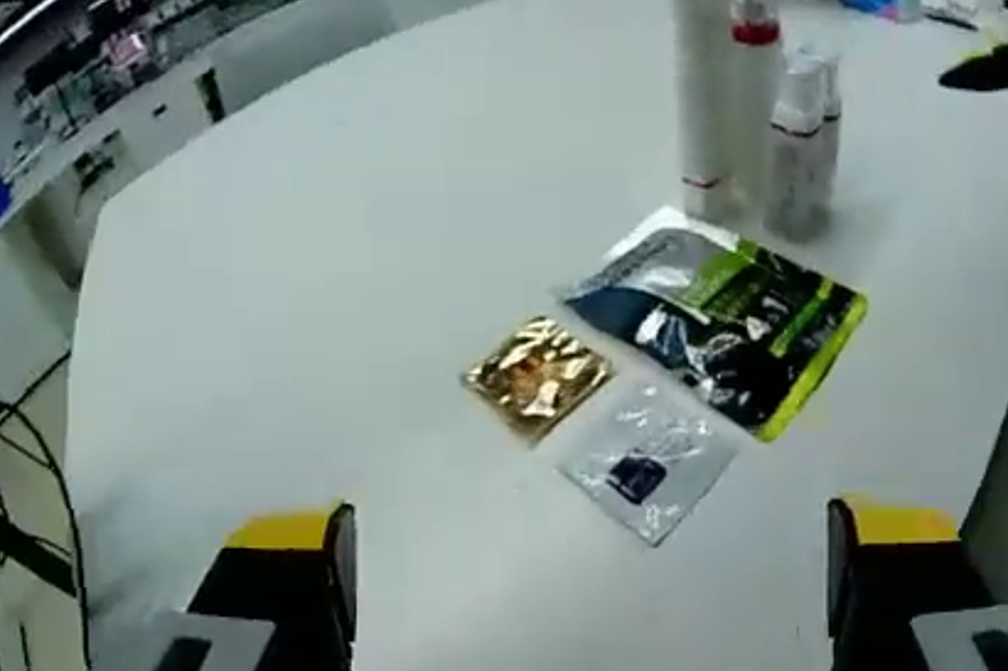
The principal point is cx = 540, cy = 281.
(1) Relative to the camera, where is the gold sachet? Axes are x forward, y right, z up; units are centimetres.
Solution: 27.9, -2.0, -4.9
